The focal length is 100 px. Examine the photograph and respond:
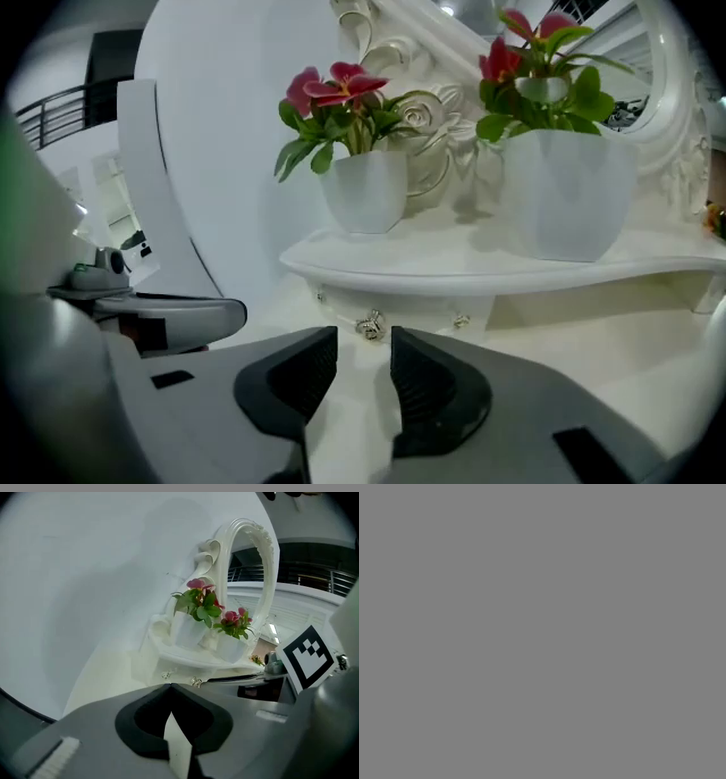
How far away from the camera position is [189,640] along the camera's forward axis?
20.2cm

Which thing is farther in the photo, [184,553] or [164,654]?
[184,553]

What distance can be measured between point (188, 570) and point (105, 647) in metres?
0.326

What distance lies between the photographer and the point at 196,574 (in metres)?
0.244

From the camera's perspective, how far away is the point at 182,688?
0.093 meters

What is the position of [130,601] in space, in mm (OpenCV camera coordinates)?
(-124, -88, 222)

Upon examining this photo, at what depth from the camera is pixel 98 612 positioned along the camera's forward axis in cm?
19.1

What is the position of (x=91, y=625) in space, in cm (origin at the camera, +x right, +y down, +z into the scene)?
(-22.6, -2.7, 19.0)

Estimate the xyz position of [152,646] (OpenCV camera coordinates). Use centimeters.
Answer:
(-5.2, 2.1, 17.9)

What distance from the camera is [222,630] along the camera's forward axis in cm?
28.4

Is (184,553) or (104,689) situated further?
(184,553)

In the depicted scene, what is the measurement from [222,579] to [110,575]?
311 millimetres

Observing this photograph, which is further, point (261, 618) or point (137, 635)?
point (261, 618)

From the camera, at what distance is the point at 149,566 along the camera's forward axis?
21.1 cm

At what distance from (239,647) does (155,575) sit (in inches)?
11.45

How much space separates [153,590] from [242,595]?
3.430 meters

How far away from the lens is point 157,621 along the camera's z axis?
24.0cm

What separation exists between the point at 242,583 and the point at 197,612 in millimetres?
3521

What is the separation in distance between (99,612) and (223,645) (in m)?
0.339

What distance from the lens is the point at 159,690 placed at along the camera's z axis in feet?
0.284

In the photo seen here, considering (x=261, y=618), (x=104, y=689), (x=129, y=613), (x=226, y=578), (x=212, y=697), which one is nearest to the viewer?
(x=212, y=697)

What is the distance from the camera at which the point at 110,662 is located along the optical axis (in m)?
0.183

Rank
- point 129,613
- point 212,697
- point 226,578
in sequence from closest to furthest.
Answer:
point 212,697 < point 129,613 < point 226,578
